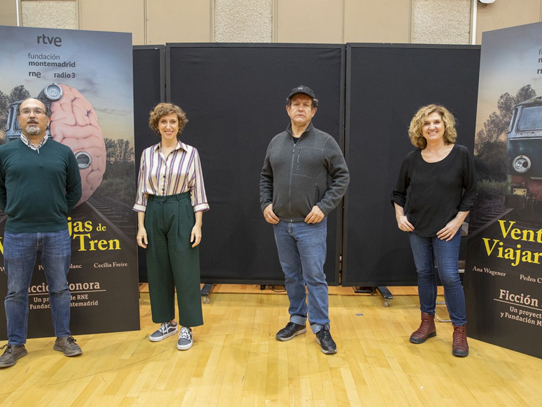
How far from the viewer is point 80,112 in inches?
117

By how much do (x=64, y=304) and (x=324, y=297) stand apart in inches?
66.5

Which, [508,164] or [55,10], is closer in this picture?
[508,164]

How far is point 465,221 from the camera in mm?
4004

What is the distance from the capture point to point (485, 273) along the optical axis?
3028 millimetres

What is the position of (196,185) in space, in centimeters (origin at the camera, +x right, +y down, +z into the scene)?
(-49, -12, 287)

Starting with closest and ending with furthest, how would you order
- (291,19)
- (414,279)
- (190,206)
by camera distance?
(190,206), (414,279), (291,19)

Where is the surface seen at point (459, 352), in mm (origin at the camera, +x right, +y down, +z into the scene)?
(1214, 956, 2815)

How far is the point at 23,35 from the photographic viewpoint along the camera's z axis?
2.87m

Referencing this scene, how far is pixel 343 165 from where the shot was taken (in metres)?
2.83

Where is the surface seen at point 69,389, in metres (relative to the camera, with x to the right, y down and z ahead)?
(-1.10, 1.01, 2.39)

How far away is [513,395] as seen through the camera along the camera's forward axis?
2.34m

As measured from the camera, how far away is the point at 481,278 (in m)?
3.05

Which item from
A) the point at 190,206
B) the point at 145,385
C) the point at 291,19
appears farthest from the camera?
the point at 291,19

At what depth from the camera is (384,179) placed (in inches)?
157

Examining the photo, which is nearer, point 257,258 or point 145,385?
point 145,385

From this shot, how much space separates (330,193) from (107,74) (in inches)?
67.8

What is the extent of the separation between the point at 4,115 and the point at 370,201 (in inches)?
115

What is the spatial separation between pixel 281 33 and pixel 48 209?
352 cm

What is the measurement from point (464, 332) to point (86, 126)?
113 inches

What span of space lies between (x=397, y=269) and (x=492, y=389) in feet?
5.48

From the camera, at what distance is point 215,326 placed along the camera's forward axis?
11.0ft

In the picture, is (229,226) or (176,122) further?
(229,226)
